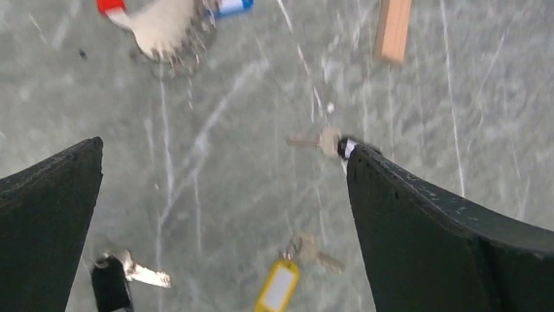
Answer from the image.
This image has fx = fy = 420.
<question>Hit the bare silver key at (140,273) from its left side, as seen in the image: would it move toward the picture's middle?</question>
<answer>yes</answer>
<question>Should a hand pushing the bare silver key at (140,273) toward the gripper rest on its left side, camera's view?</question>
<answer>yes</answer>
